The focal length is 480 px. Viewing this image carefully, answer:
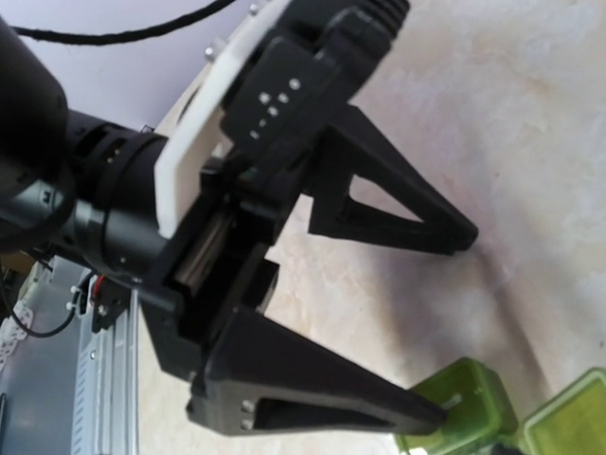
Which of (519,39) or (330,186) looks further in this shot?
(519,39)

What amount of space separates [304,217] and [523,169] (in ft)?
0.466

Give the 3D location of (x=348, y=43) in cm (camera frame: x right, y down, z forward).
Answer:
(1.0, -3.7, 9.4)

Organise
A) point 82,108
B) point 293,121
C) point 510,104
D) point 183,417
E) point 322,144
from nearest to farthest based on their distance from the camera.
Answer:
point 293,121
point 322,144
point 510,104
point 183,417
point 82,108

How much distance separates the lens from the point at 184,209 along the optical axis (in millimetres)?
149

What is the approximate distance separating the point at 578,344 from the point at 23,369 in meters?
0.745

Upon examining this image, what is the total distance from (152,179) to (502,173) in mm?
150

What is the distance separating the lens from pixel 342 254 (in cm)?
26.5

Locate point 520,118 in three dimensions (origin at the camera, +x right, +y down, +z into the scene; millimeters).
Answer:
(104, -51, 212)

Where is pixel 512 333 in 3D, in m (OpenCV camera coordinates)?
(0.083, 0.041, 0.175)

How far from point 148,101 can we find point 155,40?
93mm

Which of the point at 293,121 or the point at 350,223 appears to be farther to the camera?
the point at 350,223

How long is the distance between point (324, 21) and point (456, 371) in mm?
124

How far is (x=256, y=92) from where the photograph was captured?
109 mm

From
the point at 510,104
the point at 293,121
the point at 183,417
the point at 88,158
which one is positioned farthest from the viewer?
the point at 183,417

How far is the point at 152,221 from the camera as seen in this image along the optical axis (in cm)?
16.3

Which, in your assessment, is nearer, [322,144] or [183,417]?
[322,144]

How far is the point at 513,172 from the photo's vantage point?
0.204 metres

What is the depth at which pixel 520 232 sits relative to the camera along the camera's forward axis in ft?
0.623

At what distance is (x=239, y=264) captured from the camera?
0.554ft

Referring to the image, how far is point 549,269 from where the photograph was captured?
0.571ft

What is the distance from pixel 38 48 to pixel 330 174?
21.70 inches

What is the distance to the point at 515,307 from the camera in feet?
0.587
